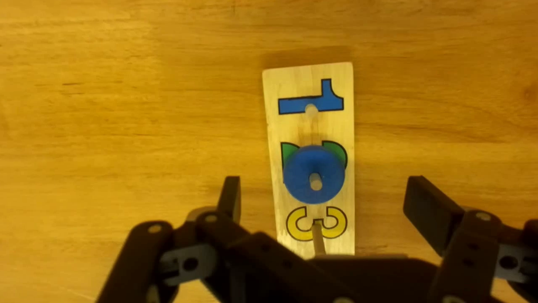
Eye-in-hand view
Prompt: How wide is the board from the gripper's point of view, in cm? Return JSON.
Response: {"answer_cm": 5.4}

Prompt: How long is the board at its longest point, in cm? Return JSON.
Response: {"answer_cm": 10.2}

